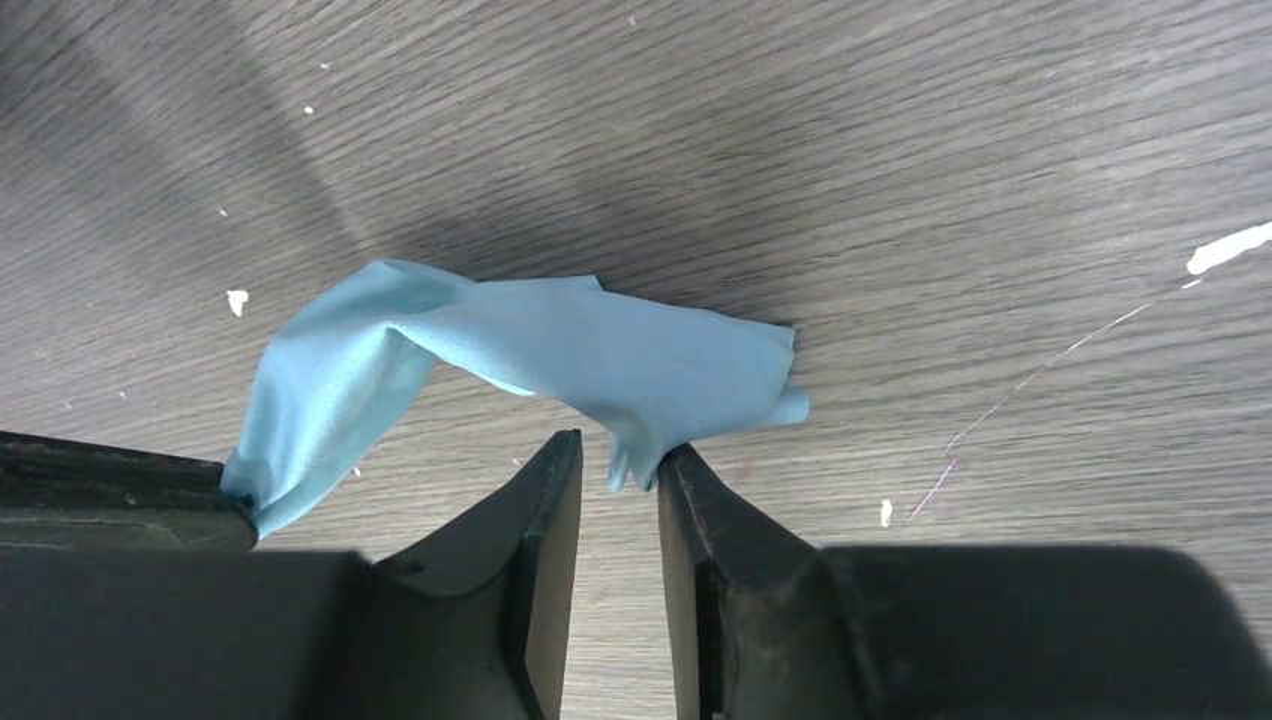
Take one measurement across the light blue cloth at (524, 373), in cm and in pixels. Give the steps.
True size ≈ 11.0 cm
Endpoints: (249, 407), (792, 341)
Size in pixels = √((792 - 249)² + (407 - 341)²) = 547 px
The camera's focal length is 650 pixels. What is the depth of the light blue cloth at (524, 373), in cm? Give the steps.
Distance from the camera = focal length × true size / size in pixels = 650 × 11.0 / 547 = 13.1 cm
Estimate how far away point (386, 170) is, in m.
0.15
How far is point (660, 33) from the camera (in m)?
0.12
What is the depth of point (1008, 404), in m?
0.13
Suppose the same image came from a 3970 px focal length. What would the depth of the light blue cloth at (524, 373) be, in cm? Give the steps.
Distance from the camera = focal length × true size / size in pixels = 3970 × 11.0 / 547 = 79.8 cm
